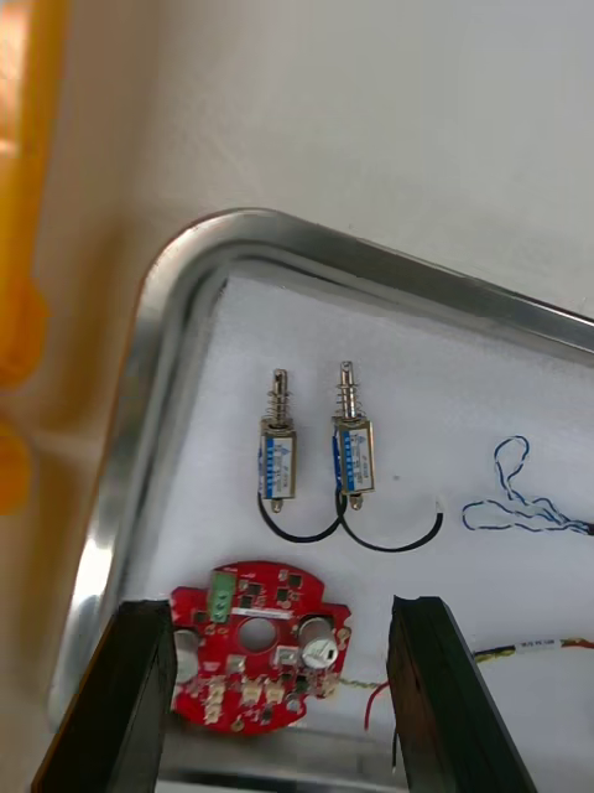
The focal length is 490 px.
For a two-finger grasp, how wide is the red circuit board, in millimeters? 73 mm
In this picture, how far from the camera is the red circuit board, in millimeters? 231 mm
